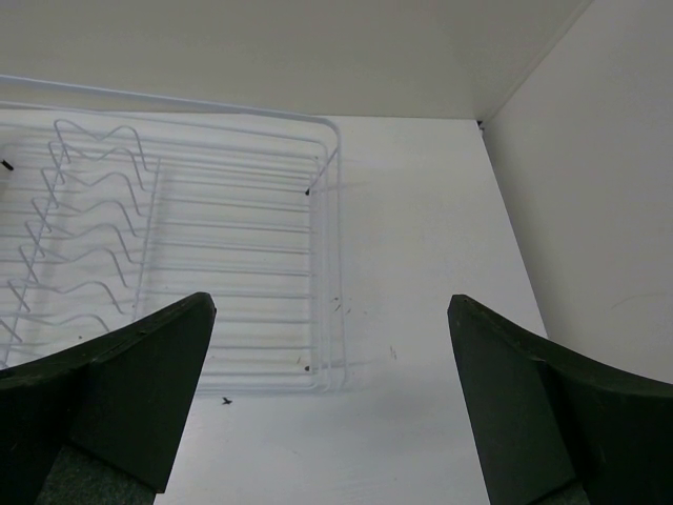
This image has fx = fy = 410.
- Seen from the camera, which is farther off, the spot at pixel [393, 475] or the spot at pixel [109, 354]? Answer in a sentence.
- When the spot at pixel [393, 475] and the spot at pixel [109, 354] are compared by camera distance, the farther is the spot at pixel [393, 475].
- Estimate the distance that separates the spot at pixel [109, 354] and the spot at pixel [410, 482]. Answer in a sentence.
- Going straight from the spot at pixel [109, 354] to the spot at pixel [410, 482] covers 0.459 metres.
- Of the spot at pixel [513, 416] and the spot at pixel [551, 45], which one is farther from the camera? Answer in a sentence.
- Of the spot at pixel [551, 45] and the spot at pixel [513, 416], the one sitting further away is the spot at pixel [551, 45].
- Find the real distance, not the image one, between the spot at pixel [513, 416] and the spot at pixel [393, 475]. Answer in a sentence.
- distance from the spot at pixel [513, 416] to the spot at pixel [393, 475] is roughly 0.430 metres
